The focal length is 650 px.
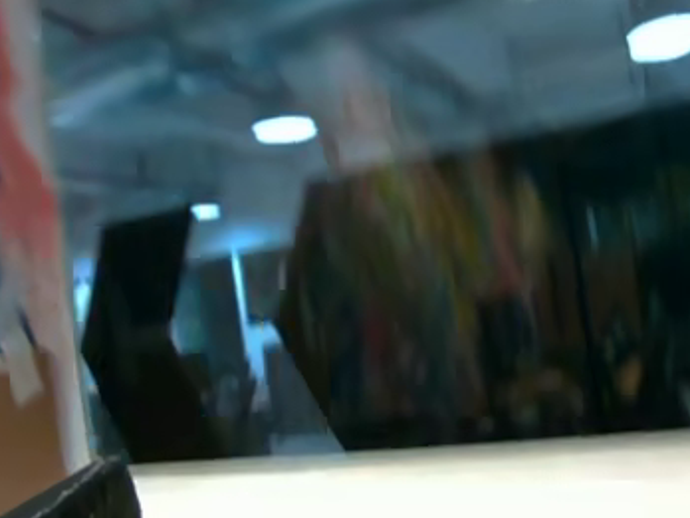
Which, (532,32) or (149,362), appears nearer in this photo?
(532,32)

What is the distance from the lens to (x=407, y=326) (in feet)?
3.172

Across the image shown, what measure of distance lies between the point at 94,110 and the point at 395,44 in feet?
1.940

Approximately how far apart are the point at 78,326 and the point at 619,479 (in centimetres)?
95.9

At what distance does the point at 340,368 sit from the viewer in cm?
101.2

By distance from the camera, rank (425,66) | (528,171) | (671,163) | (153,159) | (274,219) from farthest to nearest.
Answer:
(153,159)
(274,219)
(425,66)
(528,171)
(671,163)

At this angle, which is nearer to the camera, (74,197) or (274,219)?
(274,219)

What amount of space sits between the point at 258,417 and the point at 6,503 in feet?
1.307

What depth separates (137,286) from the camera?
3.904ft

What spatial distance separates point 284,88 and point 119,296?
1.541 ft

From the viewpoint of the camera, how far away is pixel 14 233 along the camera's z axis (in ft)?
3.816

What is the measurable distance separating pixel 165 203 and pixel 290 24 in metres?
0.373

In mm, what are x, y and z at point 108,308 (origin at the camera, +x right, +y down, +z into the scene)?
(-411, 88, 1217)

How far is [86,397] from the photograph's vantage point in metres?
1.223

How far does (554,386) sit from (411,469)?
23.4cm

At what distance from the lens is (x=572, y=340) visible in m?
0.860

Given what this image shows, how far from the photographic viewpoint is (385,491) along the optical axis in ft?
3.001

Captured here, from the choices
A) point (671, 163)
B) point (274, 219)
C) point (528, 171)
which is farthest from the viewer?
point (274, 219)

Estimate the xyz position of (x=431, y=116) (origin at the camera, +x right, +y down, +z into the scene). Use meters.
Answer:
(0.134, -0.217, 0.970)

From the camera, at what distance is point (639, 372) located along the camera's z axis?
81.5 centimetres

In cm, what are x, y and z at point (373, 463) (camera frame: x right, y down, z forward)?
(4.5, 30.0, 94.7)

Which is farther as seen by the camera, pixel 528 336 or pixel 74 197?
pixel 74 197

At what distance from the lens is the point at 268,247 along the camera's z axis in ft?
3.553
